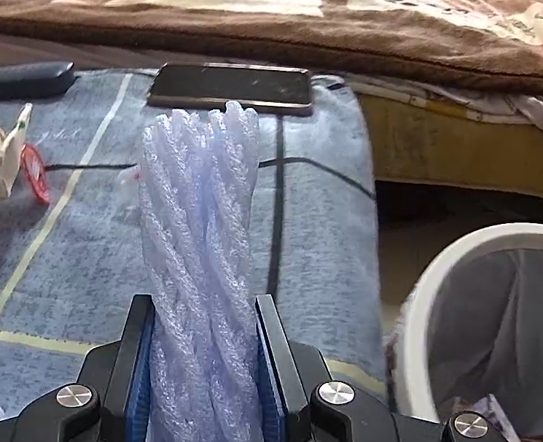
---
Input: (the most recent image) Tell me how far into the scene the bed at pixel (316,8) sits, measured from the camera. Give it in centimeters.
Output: around 90.8 cm
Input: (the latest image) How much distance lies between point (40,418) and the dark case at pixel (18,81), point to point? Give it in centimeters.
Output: around 44.1 cm
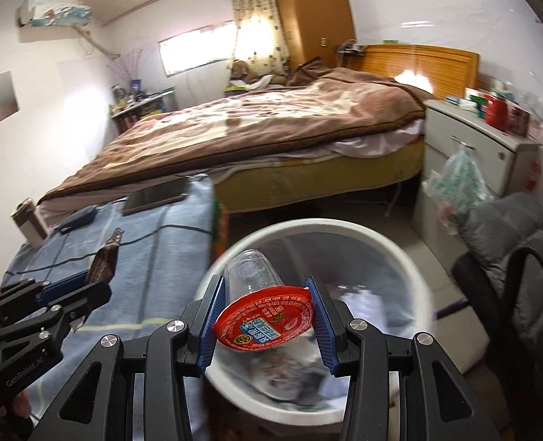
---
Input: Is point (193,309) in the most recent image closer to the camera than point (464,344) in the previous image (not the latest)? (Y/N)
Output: Y
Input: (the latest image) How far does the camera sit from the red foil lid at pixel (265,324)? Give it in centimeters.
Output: around 9.0 cm
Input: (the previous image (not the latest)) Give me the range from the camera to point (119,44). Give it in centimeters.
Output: around 69.2 cm
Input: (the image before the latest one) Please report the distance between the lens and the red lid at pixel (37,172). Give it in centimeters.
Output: around 28.5 cm
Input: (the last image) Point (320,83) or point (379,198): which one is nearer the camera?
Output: point (379,198)
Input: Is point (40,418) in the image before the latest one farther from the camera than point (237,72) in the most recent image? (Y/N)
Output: N
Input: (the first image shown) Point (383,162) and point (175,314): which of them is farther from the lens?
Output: point (383,162)
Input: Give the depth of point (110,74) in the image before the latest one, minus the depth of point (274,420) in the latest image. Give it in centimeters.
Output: 30.7 cm
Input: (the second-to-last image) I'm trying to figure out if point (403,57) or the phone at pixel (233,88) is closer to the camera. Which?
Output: the phone at pixel (233,88)
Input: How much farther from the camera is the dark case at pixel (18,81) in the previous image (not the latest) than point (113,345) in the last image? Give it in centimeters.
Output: 34.3 cm
